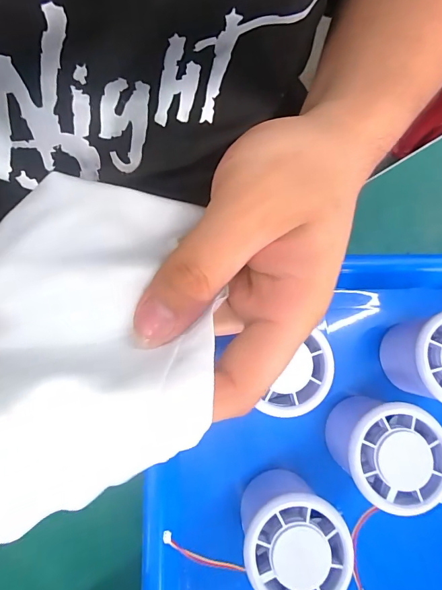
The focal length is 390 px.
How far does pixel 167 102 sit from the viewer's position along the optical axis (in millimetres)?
271

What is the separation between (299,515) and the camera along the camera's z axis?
217 mm

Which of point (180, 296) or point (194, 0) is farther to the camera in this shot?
point (194, 0)

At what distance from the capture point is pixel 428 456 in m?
0.222

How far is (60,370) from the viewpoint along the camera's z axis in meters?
0.138

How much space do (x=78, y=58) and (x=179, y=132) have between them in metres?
0.082

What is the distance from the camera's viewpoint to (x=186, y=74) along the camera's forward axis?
0.835 feet

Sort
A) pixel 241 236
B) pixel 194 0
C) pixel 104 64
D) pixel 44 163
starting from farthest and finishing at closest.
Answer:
1. pixel 44 163
2. pixel 104 64
3. pixel 194 0
4. pixel 241 236

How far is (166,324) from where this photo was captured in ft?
0.485

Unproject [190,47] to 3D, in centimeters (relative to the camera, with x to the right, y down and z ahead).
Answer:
(-1.9, -15.7, 23.5)

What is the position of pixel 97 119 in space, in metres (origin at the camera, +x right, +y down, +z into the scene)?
(-0.089, -0.126, 0.267)

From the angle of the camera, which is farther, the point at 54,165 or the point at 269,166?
the point at 54,165

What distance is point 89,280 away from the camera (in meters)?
0.153

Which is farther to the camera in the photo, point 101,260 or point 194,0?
point 194,0

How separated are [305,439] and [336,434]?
0.021m

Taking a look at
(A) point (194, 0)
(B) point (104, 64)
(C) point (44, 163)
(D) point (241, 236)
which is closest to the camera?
(D) point (241, 236)

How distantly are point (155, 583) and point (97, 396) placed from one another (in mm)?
168

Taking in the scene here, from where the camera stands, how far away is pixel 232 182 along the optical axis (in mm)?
142

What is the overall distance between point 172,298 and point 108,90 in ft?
0.621

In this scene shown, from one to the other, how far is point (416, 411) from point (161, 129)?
0.247m

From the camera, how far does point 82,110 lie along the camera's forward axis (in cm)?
26.1

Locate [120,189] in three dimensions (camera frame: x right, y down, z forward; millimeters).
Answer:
(-46, -49, 174)

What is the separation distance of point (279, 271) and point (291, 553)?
0.512 ft
